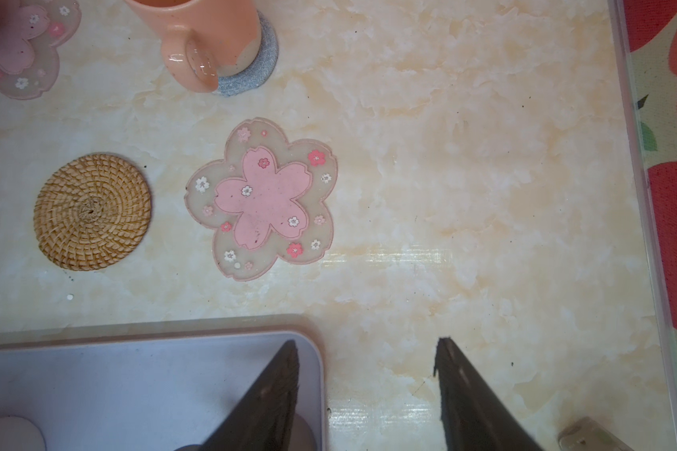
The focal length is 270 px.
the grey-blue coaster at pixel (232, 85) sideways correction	left 14.1 centimeters
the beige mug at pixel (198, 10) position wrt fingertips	left 12.3 centimeters, up 11.7 centimeters, forward 17.5 centimeters
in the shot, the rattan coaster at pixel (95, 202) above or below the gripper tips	above
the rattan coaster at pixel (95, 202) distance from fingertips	32.2 centimeters
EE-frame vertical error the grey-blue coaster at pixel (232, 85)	up 6.4 centimeters
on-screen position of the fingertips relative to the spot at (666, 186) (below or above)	below
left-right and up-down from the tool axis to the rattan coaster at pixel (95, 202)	left 26.7 centimeters, down 3.1 centimeters
